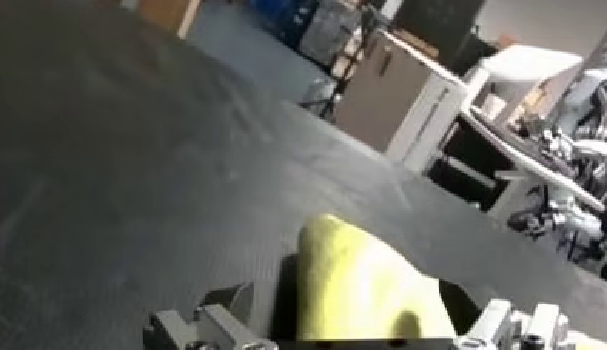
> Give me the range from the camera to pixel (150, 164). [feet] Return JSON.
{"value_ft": 1.0}
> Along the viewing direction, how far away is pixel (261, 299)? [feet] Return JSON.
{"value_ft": 0.8}
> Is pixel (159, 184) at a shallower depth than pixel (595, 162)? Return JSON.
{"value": true}
